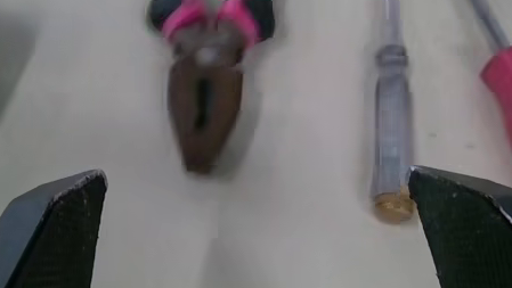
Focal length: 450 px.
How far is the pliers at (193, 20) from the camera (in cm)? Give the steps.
True span ≈ 4.9 cm
Edge pixels: (149, 18), (275, 26)
Span in the image = sqrt((275 - 149)^2 + (26 - 18)^2) = 126 px
Distance from the camera = focal length * true span / span in the image = 450 * 4.9 / 126 = 17.5 cm
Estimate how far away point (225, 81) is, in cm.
15.7
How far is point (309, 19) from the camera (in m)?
0.182
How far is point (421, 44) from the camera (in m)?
0.178
